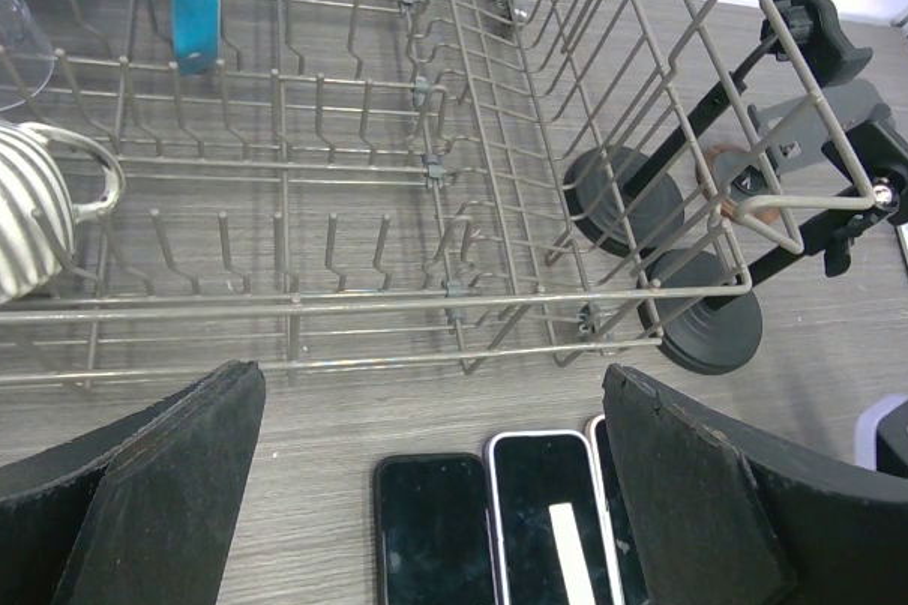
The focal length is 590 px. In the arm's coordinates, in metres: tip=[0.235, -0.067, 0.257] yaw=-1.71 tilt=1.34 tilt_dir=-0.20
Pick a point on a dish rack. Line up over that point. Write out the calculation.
Dish rack: pixel (402, 173)
Where the gripper would land: (340, 499)
Gap right in the image ≈ 0.031 m
Gap up in the image ≈ 0.249 m
Image right, in the arm's axes = (cos(yaw), sin(yaw)) = (cos(-1.71), sin(-1.71)) = (-0.139, -0.990)
Image up, in the arm's axes = (-sin(yaw), cos(yaw)) = (0.990, -0.139)
Move = gap right * image right + gap up * image up = 0.031 * (-0.139, -0.990) + 0.249 * (0.990, -0.139) = (0.242, -0.065) m
Goal = tip + move = (0.235, -0.067) + (0.242, -0.065) = (0.477, -0.132) m
Distance to move = sqrt(0.242^2 + (-0.065)^2) = 0.251 m
Lined up before moving (within 0.02 m)? 0.251 >= 0.02, so no
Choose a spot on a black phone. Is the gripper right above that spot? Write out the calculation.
Black phone: pixel (435, 574)
Where the gripper would land: (340, 499)
Gap right in the image ≈ 0.058 m
Gap up in the image ≈ -0.042 m
Image right, in the arm's axes = (cos(yaw), sin(yaw)) = (cos(-1.71), sin(-1.71)) = (-0.139, -0.990)
Image up, in the arm's axes = (-sin(yaw), cos(yaw)) = (0.990, -0.139)
Move = gap right * image right + gap up * image up = 0.058 * (-0.139, -0.990) + (-0.042) * (0.990, -0.139) = (-0.050, -0.052) m
Goal = tip + move = (0.235, -0.067) + (-0.050, -0.052) = (0.185, -0.119) m
Distance to move = sqrt((-0.050)^2 + (-0.052)^2) = 0.072 m
Lined up (within 0.02 m)? 0.072 >= 0.02, so no
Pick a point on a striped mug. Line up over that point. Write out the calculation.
Striped mug: pixel (15, 191)
Where the gripper would land: (340, 499)
Gap right in the image ≈ -0.166 m
Gap up in the image ≈ 0.113 m
Image right, in the arm's axes = (cos(yaw), sin(yaw)) = (cos(-1.71), sin(-1.71)) = (-0.139, -0.990)
Image up, in the arm's axes = (-sin(yaw), cos(yaw)) = (0.990, -0.139)
Move = gap right * image right + gap up * image up = -0.166 * (-0.139, -0.990) + 0.113 * (0.990, -0.139) = (0.135, 0.149) m
Goal = tip + move = (0.235, -0.067) + (0.135, 0.149) = (0.370, 0.082) m
Distance to move = sqrt(0.135^2 + 0.149^2) = 0.201 m
Lined up before moving (within 0.02 m)? 0.201 >= 0.02, so no
